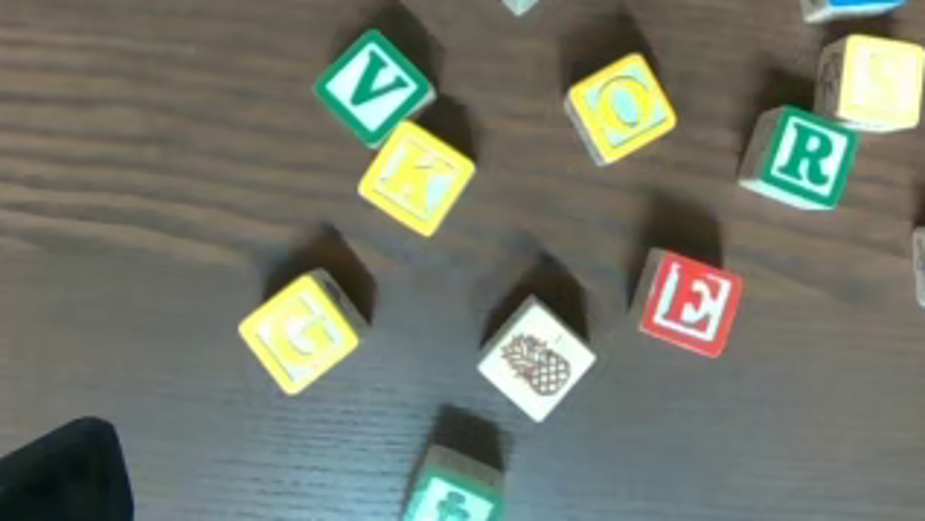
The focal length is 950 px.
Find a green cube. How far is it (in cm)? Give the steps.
Location: (804, 149)
Opposite edges: (752, 141), (848, 177)
Span in pixels = sqrt((848 - 752)^2 + (177 - 141)^2) = 103 px
Actual span: about 3.6 cm
Depth = focal length * actual span / span in pixels = 950 * 3.6 / 103 = 33.2 cm
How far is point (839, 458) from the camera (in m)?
0.361
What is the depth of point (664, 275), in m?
0.329
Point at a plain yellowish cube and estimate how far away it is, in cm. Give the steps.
Location: (414, 181)
Opposite edges: (378, 153), (453, 203)
Span in pixels = sqrt((453 - 378)^2 + (203 - 153)^2) = 90 px
Actual span: about 3.1 cm
Depth = focal length * actual span / span in pixels = 950 * 3.1 / 90 = 32.7 cm
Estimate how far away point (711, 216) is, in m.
0.363
